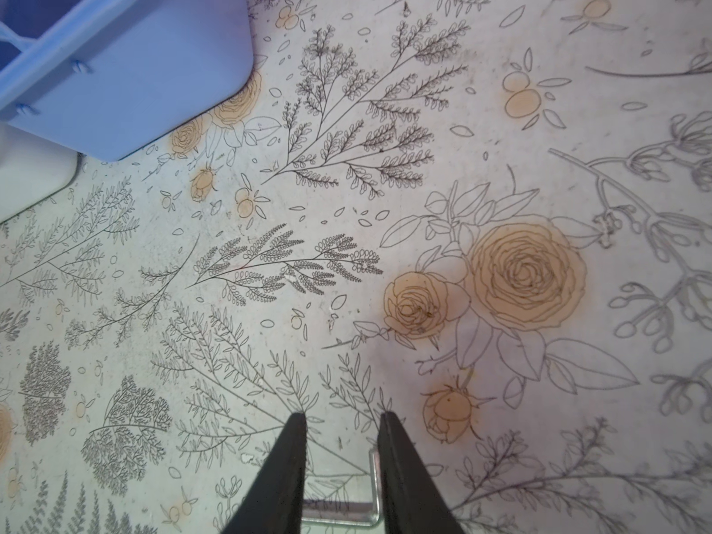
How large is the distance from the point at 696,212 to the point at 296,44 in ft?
0.627

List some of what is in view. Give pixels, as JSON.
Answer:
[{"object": "L-shaped hex key", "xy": [375, 485]}]

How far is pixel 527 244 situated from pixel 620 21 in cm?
8.8

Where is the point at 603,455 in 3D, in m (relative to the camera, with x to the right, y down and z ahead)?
(0.079, 0.057, 0.102)

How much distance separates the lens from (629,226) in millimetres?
108

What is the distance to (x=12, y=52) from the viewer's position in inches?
5.32

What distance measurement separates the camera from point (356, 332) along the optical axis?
134mm

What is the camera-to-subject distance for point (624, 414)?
0.101 meters

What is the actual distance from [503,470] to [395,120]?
0.460ft

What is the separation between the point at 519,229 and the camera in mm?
118

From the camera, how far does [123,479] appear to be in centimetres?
16.5

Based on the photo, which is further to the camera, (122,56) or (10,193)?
(10,193)

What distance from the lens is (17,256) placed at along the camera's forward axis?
238 mm

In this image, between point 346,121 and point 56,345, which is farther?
point 56,345

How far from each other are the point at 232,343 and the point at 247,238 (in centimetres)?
5.3

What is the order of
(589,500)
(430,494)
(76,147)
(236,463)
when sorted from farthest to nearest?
1. (76,147)
2. (236,463)
3. (589,500)
4. (430,494)

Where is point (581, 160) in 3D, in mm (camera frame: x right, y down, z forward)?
(84, -37, 115)

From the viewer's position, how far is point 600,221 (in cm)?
11.0
